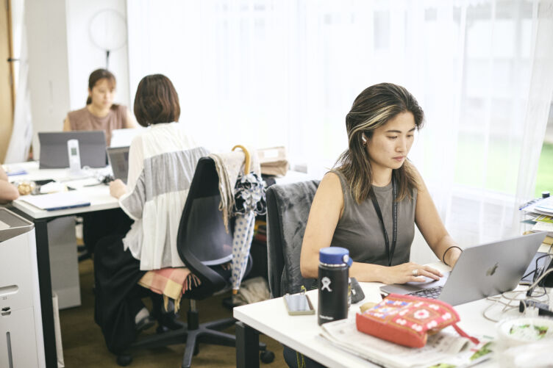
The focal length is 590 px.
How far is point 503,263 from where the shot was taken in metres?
1.43

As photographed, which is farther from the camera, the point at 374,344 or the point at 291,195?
the point at 291,195

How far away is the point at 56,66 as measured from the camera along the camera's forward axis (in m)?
5.02

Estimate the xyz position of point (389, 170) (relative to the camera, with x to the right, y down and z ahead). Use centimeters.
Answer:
(37, -4, 194)

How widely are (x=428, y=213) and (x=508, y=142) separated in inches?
23.8

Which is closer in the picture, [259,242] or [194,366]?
[194,366]

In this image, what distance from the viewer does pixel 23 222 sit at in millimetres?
2311

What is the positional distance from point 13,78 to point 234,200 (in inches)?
194

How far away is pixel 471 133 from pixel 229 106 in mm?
2031

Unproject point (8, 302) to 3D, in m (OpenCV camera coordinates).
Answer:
(-1.02, 0.45, 2.22)

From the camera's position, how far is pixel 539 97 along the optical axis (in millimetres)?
2197

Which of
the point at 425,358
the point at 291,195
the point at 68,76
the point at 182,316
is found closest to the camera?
the point at 425,358

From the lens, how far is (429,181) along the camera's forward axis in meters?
2.65

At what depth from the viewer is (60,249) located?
323cm

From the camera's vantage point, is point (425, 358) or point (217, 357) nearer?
point (425, 358)

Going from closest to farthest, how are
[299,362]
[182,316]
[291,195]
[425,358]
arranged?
[425,358]
[299,362]
[291,195]
[182,316]

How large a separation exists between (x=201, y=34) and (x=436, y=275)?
3.16 m

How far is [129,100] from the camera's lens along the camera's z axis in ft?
17.3

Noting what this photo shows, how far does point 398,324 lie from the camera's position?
113 cm

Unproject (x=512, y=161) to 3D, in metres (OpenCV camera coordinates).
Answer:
(0.94, -0.09, 2.34)

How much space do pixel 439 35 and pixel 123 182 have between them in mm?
1738

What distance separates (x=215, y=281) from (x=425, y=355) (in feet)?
4.75

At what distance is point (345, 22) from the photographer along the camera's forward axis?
3000 mm
